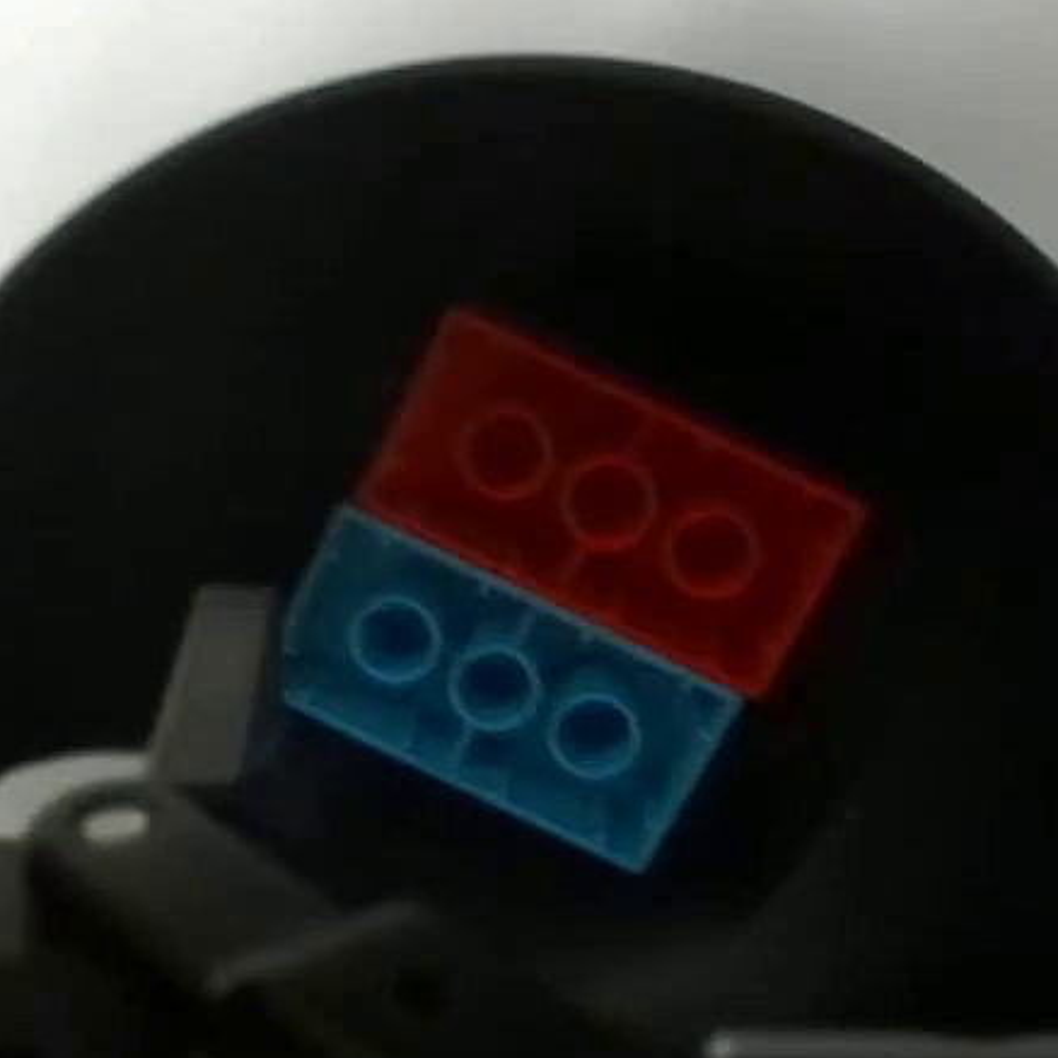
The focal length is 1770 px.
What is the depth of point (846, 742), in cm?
26.1
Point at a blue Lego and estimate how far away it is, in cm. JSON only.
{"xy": [489, 689], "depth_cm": 25.6}
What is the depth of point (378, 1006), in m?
0.09
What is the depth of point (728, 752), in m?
0.27
